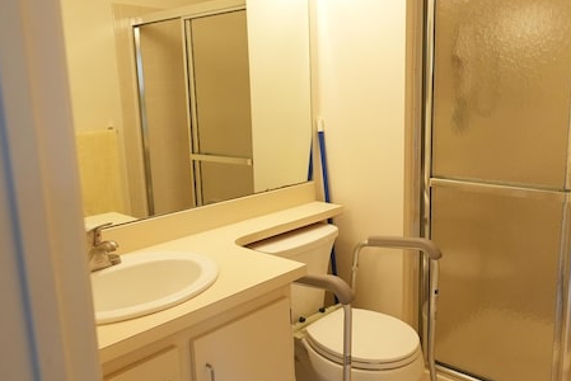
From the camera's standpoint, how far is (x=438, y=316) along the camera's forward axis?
7.36ft

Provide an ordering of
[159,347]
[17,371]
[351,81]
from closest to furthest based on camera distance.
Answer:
[17,371] < [159,347] < [351,81]

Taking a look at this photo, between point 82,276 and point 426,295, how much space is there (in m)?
1.90

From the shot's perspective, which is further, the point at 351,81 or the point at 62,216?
the point at 351,81

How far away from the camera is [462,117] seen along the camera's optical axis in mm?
2023

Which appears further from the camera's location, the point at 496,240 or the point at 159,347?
the point at 496,240

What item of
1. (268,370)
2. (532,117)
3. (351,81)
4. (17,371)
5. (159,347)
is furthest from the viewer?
(351,81)

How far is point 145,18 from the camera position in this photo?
5.71 feet

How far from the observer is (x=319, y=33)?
7.36ft

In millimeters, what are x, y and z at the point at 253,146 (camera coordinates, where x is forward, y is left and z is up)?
(2149, 133, 188)

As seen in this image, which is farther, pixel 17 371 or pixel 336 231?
pixel 336 231

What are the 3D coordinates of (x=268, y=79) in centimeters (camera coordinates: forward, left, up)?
(220, 7, 49)

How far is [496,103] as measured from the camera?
1.92 metres

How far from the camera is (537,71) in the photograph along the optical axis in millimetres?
1778

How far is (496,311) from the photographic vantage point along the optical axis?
2079 mm

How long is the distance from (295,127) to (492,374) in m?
1.38

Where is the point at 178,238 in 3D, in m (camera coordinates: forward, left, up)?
(1.85, 0.39, -0.17)

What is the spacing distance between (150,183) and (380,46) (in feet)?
3.50

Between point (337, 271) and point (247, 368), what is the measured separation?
98cm

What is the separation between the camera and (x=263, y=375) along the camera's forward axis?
4.90 feet

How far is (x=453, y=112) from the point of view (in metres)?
2.04

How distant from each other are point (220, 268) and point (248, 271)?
92mm

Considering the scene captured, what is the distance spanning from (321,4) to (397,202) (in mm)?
944
